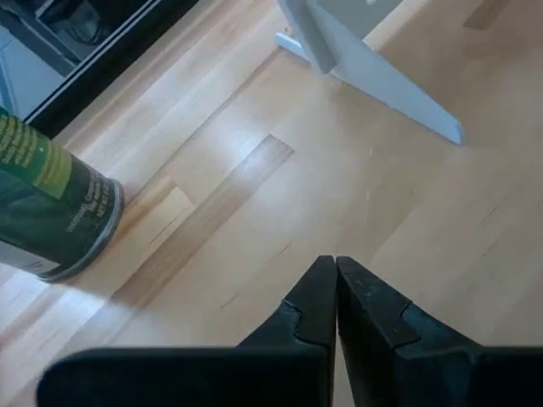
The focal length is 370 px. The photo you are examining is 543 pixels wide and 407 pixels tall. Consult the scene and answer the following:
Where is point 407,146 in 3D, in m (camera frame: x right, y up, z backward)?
(0.057, 0.024, -0.148)

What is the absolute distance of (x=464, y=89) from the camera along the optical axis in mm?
149

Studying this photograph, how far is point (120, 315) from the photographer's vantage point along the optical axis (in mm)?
176

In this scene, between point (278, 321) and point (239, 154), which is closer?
point (278, 321)

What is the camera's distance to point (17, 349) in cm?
19.8

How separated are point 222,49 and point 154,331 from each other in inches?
7.42

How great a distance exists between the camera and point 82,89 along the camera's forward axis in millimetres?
306

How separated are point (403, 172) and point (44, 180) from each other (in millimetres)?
164

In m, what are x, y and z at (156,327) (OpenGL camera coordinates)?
(-0.049, -0.054, -0.163)

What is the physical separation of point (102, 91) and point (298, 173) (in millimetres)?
220

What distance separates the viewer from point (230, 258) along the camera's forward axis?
0.163m

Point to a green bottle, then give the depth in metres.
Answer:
[10,187], 0.170 metres

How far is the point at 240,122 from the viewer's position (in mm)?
207

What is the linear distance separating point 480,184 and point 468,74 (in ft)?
0.186

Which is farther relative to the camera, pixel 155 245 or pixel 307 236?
pixel 155 245

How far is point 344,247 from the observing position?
13.9cm

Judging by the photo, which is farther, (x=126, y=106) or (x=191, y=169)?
(x=126, y=106)

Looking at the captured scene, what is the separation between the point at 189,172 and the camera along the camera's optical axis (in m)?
0.206
